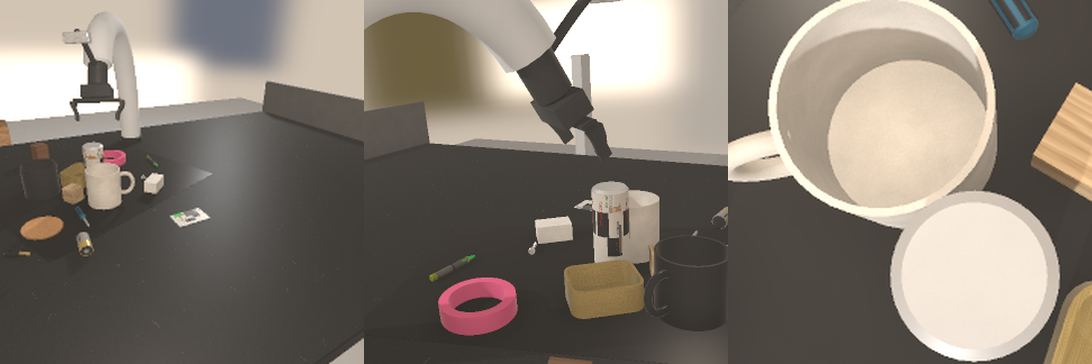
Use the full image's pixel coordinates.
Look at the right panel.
Given the can seen at (975, 276) and the mug seen at (877, 110), the farther one from the lens is the mug.
Given the point at (1049, 115) and the point at (1013, 308), the farther one from the lens is the point at (1049, 115).
Given the point at (851, 78) and the point at (895, 0), the farther one from the lens is the point at (851, 78).
Given the block seen at (1089, 144) and the point at (759, 112), the farther one from the lens is the point at (759, 112).
The camera sees the point at (803, 121) at a depth of 339 mm.
Looking through the camera, the point at (822, 309) is about 381 mm away.
